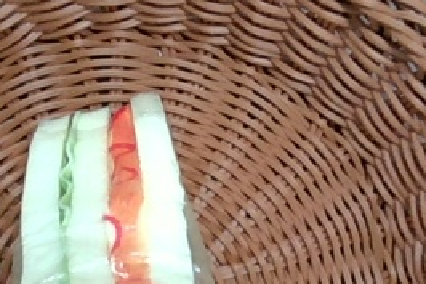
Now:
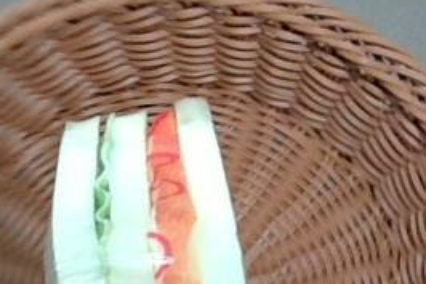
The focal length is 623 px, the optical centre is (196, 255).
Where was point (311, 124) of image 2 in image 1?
[296, 87]
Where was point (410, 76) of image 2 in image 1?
[420, 23]
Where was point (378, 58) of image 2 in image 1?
[383, 1]
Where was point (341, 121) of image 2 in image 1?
[333, 82]
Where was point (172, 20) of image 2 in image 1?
out of view
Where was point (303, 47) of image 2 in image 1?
out of view
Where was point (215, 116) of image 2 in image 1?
[182, 73]
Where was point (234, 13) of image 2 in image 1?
out of view
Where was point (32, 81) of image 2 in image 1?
out of view
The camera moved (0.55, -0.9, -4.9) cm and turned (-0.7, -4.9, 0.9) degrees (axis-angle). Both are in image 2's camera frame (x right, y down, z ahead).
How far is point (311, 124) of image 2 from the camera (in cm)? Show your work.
In image 1: (296, 87)
Lens distortion: small
Corrected for the turn = (296, 87) rotated by (0.7, 4.9, -0.9) degrees = (349, 74)
Parallax in y = 74 - 124 = -50 px
Pixels from centre = 74 - 255 = -181 px
Depth = (focal length * move down - pixels from centre * move ahead) / parallax = (623 * (-0.9) - (-181) * (-4.9)) / (-50) = (-560.7 - 886.9) / (-50) = -1447.6 / (-50) = 29.0 cm
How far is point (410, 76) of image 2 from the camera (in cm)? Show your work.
In image 1: (420, 23)
Lens distortion: small
Corrected for the turn = (420, 23) rotated by (0.7, 4.9, -0.9) degrees = (480, 2)
Parallax in y = 2 - 76 = -74 px
Pixels from centre = 2 - 255 = -253 px
Depth = (focal length * move down - pixels from centre * move ahead) / parallax = (623 * (-0.9) - (-253) * (-4.9)) / (-74) = (-560.7 - 1239.7) / (-74) = -1800.4 / (-74) = 24.3 cm
